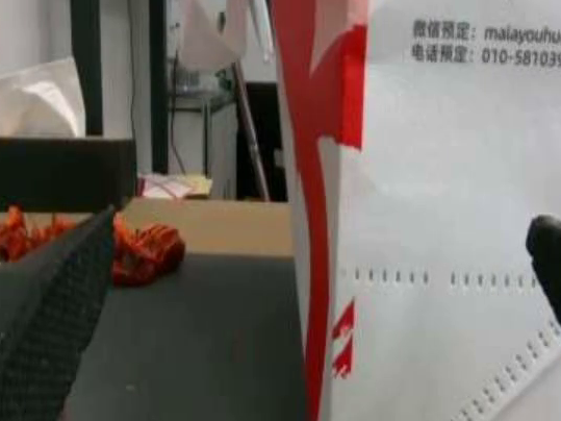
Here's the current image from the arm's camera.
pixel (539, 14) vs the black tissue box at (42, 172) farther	The black tissue box at (42, 172)
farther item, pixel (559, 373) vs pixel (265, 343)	Pixel (265, 343)
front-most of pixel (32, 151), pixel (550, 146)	Pixel (550, 146)
